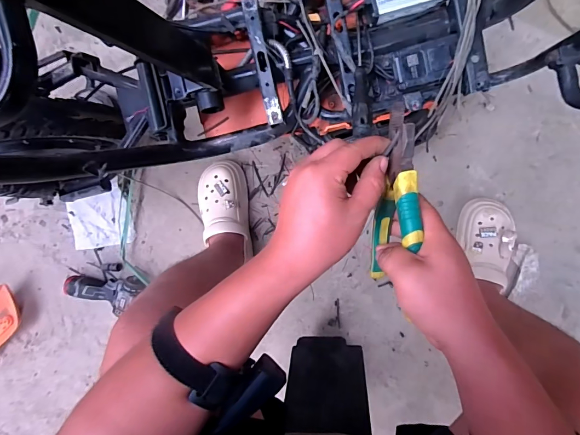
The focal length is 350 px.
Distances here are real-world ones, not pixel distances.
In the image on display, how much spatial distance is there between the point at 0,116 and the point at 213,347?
225 mm

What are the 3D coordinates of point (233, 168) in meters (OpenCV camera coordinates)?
(-0.132, -0.115, 0.819)

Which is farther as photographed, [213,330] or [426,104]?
[426,104]

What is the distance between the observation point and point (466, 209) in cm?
76.9

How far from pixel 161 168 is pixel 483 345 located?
81.7 cm

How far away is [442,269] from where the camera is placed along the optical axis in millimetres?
268

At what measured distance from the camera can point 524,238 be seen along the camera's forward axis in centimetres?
78.0

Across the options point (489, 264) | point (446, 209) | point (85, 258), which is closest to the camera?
point (489, 264)

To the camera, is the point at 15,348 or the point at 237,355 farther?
the point at 15,348

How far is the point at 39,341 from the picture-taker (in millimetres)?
989

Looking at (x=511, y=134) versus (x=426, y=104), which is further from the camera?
(x=511, y=134)

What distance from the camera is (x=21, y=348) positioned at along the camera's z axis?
0.991 m

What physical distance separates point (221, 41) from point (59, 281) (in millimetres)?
753

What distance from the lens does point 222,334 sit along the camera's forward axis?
0.281 metres

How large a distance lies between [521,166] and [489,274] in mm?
256

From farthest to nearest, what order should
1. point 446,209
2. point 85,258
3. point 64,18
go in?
point 85,258 → point 446,209 → point 64,18

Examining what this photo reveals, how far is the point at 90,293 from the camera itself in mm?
898

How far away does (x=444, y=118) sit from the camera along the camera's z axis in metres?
0.762

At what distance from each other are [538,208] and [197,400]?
0.819 meters

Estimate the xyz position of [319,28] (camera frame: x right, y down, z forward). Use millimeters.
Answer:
(45, -286, 523)

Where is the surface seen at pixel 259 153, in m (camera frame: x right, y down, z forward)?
(-0.071, -0.155, 0.849)

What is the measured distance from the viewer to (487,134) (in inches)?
29.95

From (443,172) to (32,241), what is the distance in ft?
3.524
